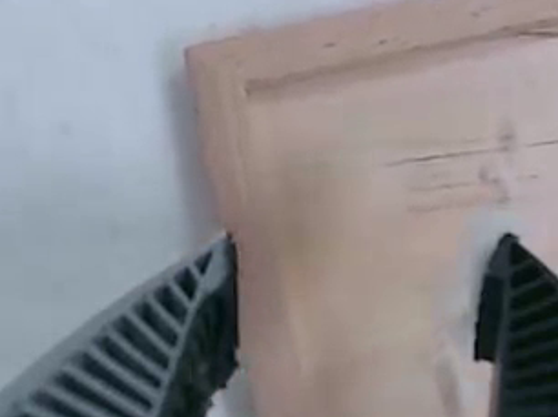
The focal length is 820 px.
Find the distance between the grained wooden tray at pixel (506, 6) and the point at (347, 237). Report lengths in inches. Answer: 2.3 in
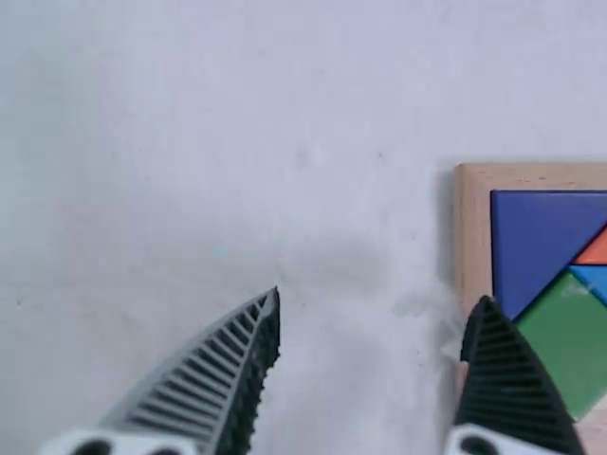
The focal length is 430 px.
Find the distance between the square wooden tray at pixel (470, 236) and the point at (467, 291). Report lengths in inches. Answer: 0.8 in
